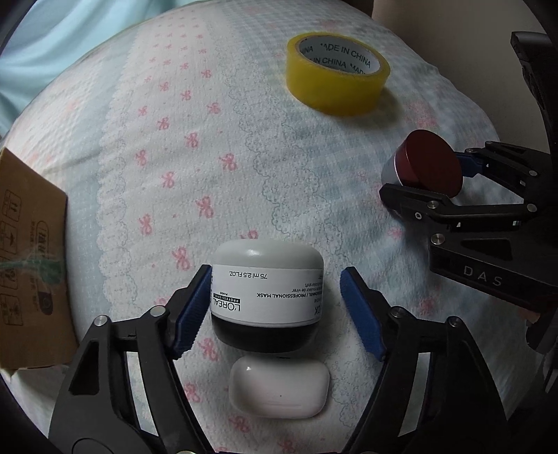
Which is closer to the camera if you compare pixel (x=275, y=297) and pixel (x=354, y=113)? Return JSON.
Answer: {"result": "pixel (x=275, y=297)"}
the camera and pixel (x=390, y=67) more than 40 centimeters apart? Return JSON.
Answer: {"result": false}
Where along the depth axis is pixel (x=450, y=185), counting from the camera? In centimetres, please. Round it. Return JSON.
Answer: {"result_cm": 10}
